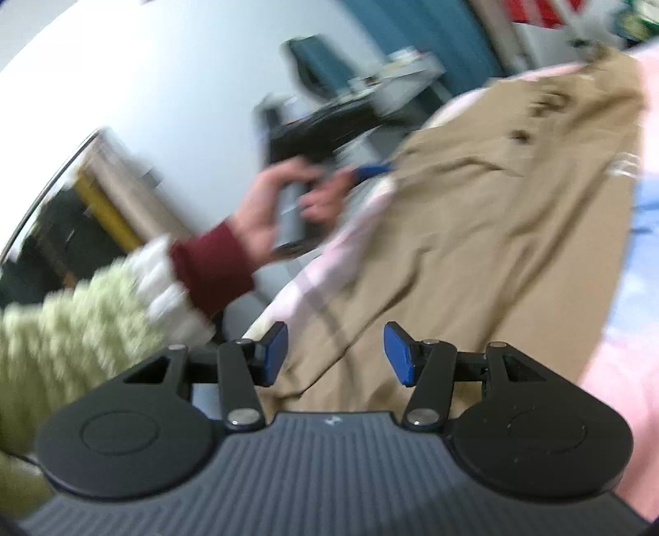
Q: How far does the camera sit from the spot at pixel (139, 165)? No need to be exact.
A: around 124 cm
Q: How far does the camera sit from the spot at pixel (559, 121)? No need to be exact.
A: around 26 cm
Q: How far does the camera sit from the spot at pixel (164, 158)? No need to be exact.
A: around 131 cm
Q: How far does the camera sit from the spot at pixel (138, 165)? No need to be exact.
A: around 124 cm
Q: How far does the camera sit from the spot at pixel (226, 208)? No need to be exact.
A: around 149 cm
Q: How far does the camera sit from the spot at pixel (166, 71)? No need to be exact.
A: around 124 cm
